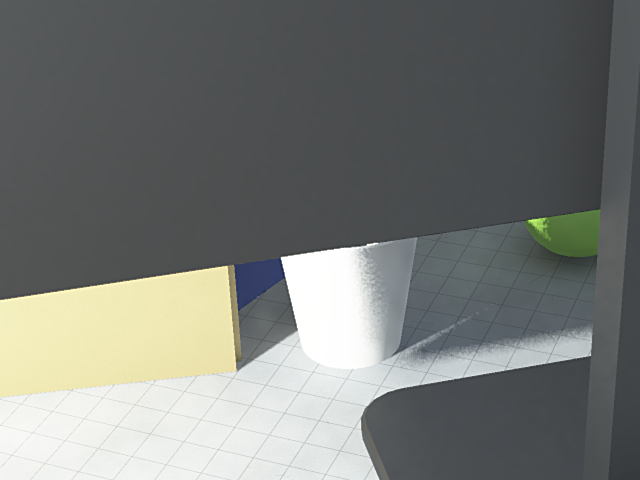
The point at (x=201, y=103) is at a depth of 50.1cm.
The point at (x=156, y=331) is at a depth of 70.8cm.
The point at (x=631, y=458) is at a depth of 59.2cm.
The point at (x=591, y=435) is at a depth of 60.7cm.
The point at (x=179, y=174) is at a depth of 51.2cm.
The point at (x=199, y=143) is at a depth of 50.8cm.
